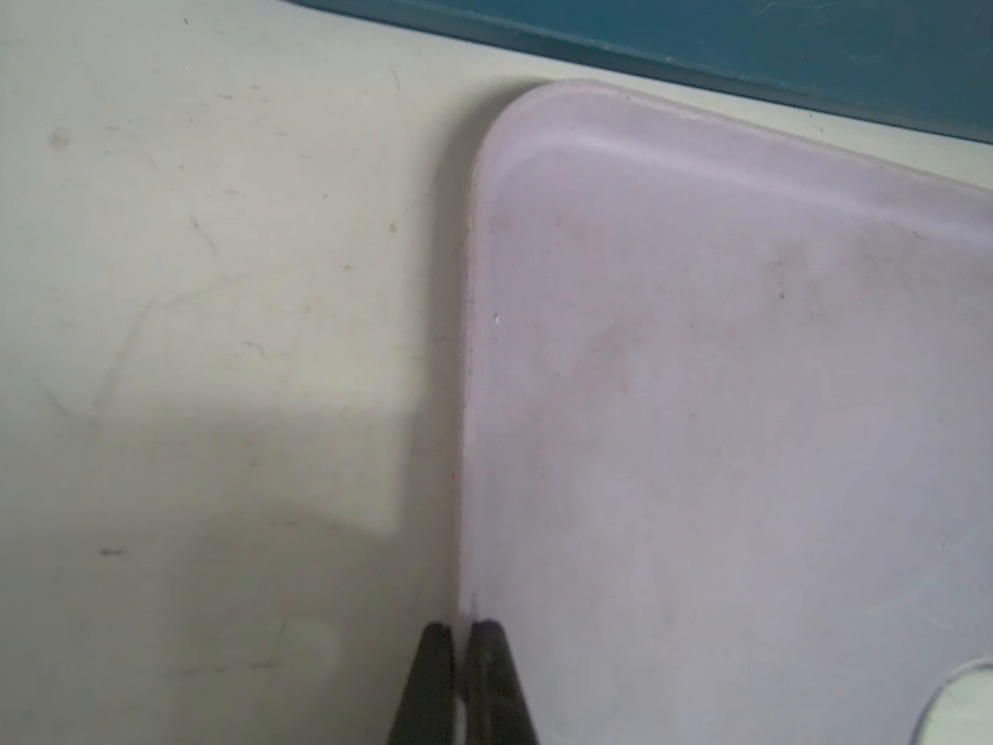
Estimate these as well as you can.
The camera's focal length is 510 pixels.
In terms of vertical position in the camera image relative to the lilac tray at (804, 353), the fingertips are further down.
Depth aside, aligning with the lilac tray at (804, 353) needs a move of 91 mm right and 30 mm up.
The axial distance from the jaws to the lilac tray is 54 mm.
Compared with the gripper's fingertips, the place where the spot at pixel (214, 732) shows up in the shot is lower.
